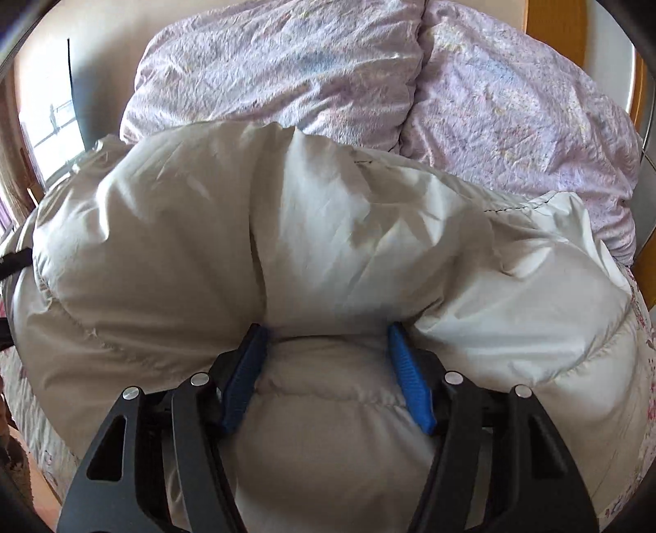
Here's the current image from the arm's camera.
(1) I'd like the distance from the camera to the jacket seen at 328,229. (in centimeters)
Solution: 10.0 centimeters
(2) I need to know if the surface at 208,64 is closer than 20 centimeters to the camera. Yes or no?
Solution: no
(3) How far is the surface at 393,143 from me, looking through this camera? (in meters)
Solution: 0.311 meters
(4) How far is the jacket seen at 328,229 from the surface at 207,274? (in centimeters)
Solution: 5.7 centimeters
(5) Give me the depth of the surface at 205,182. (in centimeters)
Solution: 10.2 centimeters
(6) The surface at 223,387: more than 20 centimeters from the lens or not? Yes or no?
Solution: no
